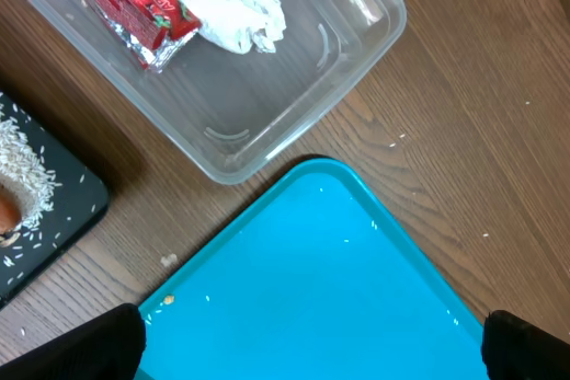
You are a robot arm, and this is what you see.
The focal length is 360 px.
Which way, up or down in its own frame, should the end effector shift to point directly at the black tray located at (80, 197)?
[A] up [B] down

[B] down

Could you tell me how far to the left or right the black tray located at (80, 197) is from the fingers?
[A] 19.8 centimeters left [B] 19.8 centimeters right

[A] 19.8 centimeters left

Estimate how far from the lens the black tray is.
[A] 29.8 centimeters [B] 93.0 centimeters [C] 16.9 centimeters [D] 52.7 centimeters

[A] 29.8 centimeters

